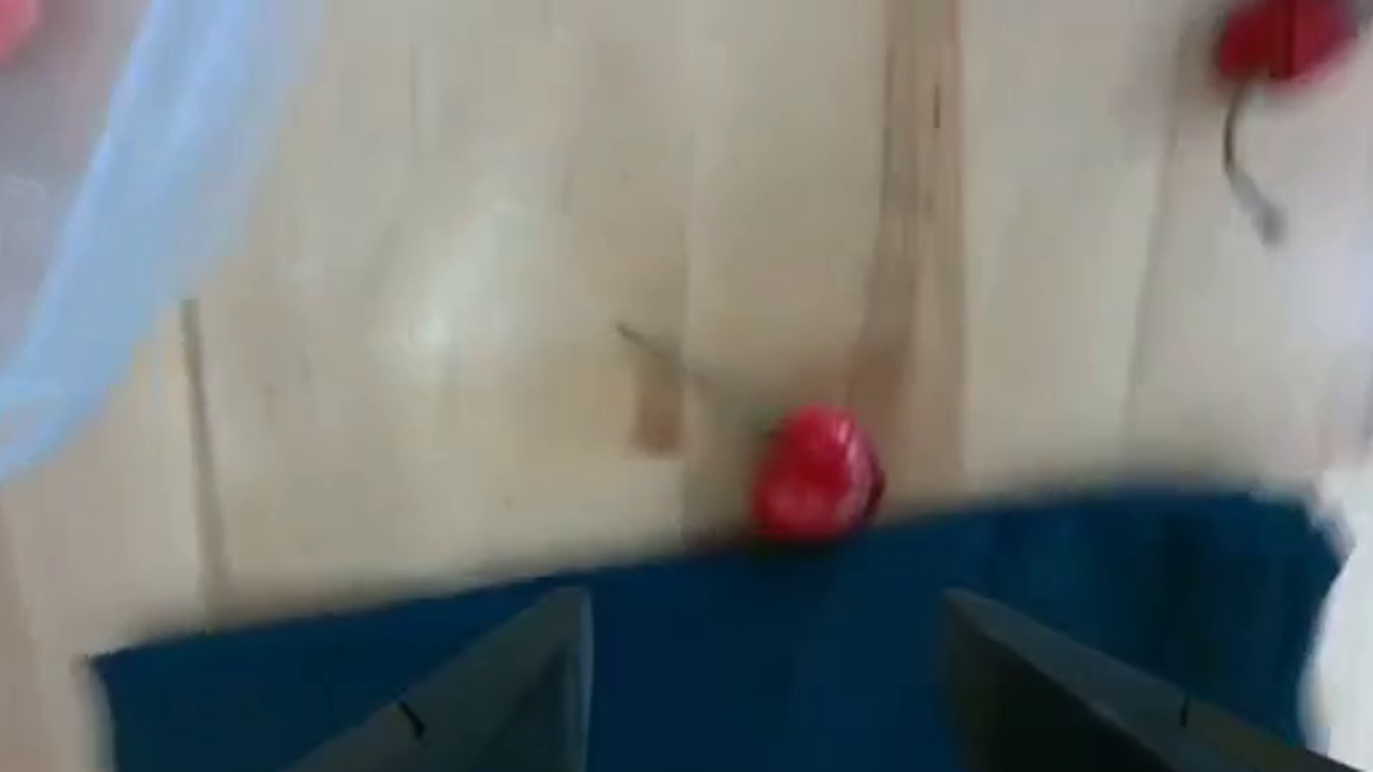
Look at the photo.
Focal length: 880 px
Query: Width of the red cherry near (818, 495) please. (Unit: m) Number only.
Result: 0.024
